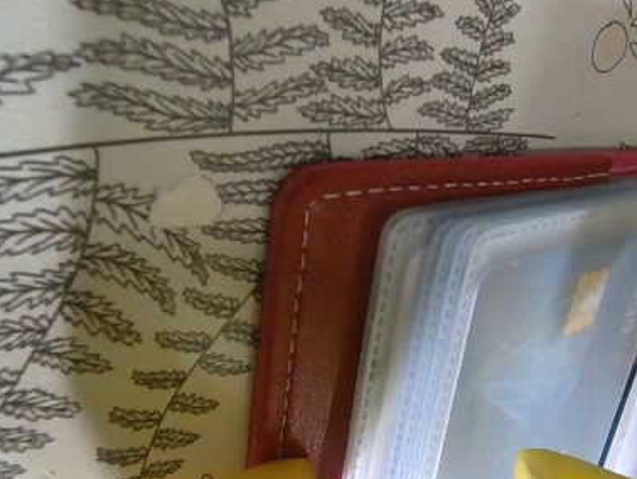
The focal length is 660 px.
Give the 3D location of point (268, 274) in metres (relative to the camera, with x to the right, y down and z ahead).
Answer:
(-0.006, 0.004, 0.078)

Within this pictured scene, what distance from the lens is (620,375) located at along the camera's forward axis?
0.401 ft

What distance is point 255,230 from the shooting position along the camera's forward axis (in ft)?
0.249

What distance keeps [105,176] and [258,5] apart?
0.072 ft

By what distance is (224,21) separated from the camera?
2.53 inches

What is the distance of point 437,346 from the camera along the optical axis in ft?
0.276

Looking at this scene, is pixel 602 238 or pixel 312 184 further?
pixel 602 238

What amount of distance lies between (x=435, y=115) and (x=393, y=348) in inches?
1.20

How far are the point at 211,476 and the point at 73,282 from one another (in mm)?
36

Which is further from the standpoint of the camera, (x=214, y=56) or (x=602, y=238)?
(x=602, y=238)

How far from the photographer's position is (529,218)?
0.276 ft

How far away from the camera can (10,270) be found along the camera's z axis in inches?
2.51

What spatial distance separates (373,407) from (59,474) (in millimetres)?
38

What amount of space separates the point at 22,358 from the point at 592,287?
7.9cm

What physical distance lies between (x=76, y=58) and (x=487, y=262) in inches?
2.00

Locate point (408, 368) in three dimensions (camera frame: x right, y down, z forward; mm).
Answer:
(12, 17, 86)

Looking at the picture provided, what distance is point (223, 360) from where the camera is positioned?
81 millimetres

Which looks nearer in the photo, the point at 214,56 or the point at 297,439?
the point at 214,56

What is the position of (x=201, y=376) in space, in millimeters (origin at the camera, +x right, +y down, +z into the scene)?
(-14, 16, 81)

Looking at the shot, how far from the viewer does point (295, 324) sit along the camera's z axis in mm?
81

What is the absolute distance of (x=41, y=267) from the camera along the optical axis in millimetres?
65
